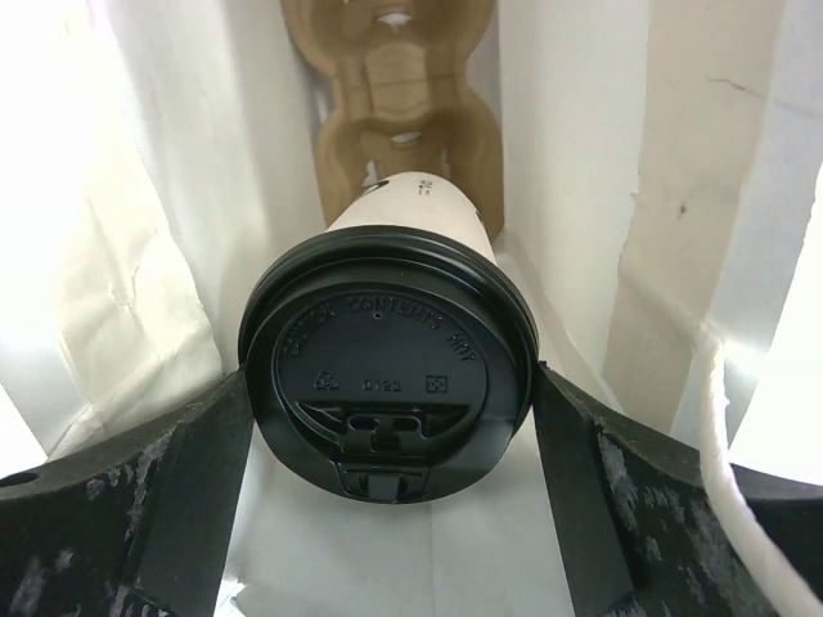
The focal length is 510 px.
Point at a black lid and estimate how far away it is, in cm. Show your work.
Location: (387, 346)
Edges: (239, 339), (529, 387)
Size in pixels = √((529 - 239)² + (387 - 339)²) = 294 px
True size ≈ 8.1 cm
Depth = focal length × true size / size in pixels = 510 × 8.1 / 294 = 14.1 cm
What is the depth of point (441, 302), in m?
0.125
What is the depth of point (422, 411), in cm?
14.3
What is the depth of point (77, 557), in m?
0.069
